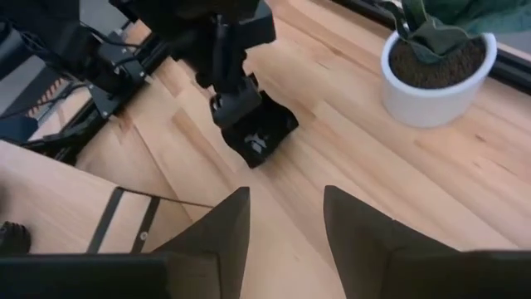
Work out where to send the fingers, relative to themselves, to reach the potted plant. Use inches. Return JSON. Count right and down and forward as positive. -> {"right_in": 5.4, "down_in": -2.3, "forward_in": 5.7}
